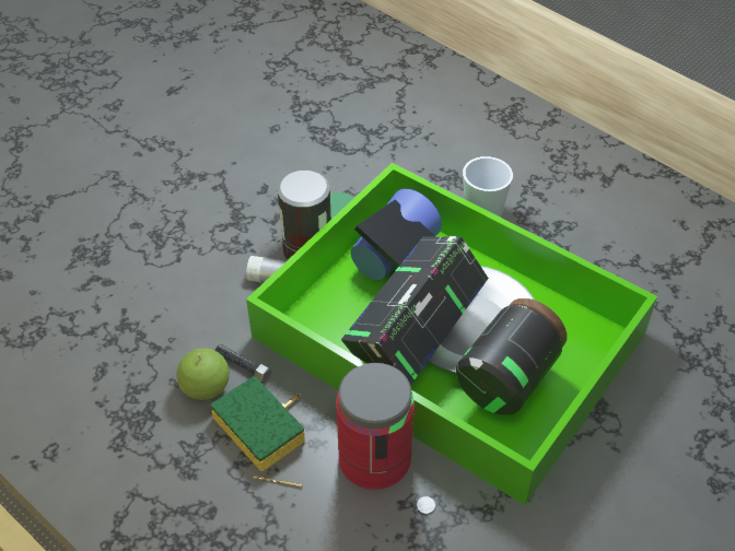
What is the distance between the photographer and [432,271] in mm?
1197

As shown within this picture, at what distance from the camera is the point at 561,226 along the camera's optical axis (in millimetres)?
1419

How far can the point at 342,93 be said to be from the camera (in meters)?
1.609

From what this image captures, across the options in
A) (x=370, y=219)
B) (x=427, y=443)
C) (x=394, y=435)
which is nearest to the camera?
(x=394, y=435)

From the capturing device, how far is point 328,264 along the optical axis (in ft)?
4.451

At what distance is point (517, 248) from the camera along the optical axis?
4.362ft

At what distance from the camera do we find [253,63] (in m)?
1.658

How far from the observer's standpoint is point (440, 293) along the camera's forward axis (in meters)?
1.203

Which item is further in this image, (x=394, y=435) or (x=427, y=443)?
(x=427, y=443)

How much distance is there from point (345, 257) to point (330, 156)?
20.4 cm

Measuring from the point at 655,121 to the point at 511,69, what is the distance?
10.29 inches

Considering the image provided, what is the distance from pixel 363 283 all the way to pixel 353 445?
1.019 ft

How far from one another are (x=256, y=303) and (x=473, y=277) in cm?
26.3

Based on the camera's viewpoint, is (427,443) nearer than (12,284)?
Yes

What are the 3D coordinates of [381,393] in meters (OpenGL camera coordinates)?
(0.014, -0.123, -1.071)

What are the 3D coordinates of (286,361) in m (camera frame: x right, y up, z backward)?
(-0.100, -0.106, -1.269)

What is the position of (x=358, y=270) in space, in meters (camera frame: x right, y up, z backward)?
(-0.012, 0.007, -1.362)

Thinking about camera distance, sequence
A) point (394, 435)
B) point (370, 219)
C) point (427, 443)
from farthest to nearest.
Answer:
point (370, 219) → point (427, 443) → point (394, 435)

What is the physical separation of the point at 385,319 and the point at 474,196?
0.863 ft

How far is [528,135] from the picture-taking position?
1545mm

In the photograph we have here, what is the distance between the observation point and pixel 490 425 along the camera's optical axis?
1202 mm

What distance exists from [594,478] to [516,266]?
0.318 m
